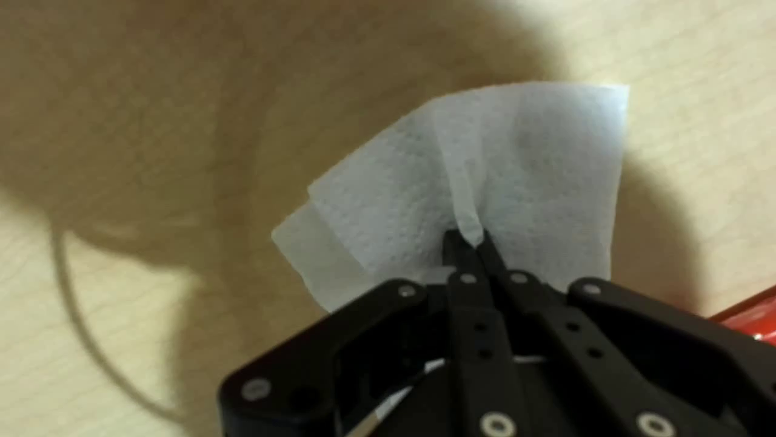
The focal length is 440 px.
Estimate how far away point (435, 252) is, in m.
0.17
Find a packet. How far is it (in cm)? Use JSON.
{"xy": [752, 317], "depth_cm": 17.3}
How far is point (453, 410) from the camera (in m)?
0.08
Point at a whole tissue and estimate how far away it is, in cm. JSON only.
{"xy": [552, 164], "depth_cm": 16.2}
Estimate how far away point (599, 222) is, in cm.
16.5
